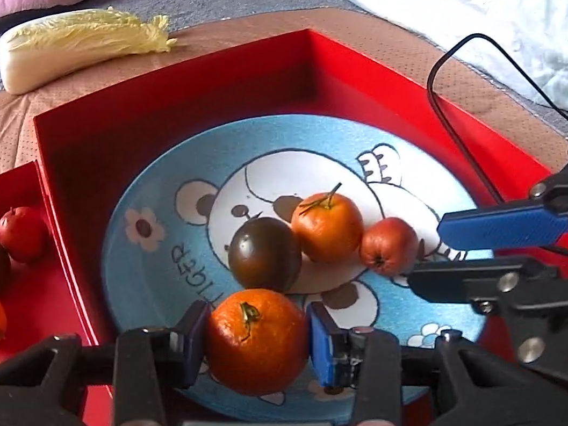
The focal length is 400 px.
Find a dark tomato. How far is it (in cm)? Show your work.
Pixel: (264, 253)
Edge pixels: (227, 249), (302, 258)
Apparent size = √((302 − 227)² + (258 − 249)²) = 76 px
True size ≈ 3.6 cm
Depth = focal length × true size / apparent size = 400 × 3.6 / 76 = 18.9 cm
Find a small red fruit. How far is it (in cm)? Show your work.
Pixel: (388, 246)
Edge pixels: (377, 272), (402, 220)
Apparent size = √((402 − 377)² + (272 − 220)²) = 58 px
True size ≈ 3.0 cm
Depth = focal length × true size / apparent size = 400 × 3.0 / 58 = 20.7 cm
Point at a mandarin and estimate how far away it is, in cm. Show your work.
Pixel: (256, 339)
Edge pixels: (257, 288), (257, 396)
Apparent size = 396 − 288 = 108 px
True size ≈ 3.8 cm
Depth = focal length × true size / apparent size = 400 × 3.8 / 108 = 14.1 cm
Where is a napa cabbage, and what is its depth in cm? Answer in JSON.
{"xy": [81, 47], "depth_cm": 39.1}
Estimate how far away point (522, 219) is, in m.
0.132
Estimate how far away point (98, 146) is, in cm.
27.2
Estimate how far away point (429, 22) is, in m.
0.444
